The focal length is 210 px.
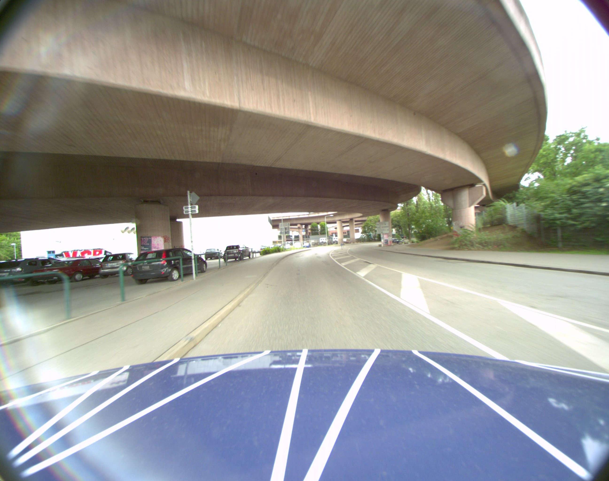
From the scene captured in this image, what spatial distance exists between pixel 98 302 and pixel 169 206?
11964 millimetres

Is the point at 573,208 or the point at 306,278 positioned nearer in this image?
the point at 306,278

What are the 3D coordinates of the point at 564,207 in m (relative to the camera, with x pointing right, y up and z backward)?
(15.64, 2.15, -12.94)

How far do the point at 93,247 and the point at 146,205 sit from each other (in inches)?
1152

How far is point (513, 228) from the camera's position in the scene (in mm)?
20700

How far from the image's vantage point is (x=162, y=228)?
14.7m

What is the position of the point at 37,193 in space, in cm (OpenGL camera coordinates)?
(-1528, 280, -1215)

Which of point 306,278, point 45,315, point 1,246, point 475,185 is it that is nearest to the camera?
point 45,315

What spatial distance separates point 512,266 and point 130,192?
21968mm

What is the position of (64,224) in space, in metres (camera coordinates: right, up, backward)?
(-21.00, 1.57, -18.60)

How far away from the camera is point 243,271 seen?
38.6ft

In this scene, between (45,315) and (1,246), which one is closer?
(45,315)

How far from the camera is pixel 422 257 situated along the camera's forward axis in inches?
700

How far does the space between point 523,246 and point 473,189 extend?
834cm

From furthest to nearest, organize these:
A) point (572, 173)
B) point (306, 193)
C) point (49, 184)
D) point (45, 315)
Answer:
point (572, 173)
point (306, 193)
point (49, 184)
point (45, 315)

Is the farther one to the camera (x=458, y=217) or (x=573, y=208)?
(x=458, y=217)

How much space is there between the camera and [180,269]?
8.79 metres

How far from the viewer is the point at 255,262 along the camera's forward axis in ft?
54.7

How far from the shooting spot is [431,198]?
69.4m

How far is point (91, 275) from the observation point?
1392 centimetres

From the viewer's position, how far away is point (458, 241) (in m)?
20.3

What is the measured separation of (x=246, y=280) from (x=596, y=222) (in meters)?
18.8

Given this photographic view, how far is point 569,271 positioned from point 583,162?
137 feet
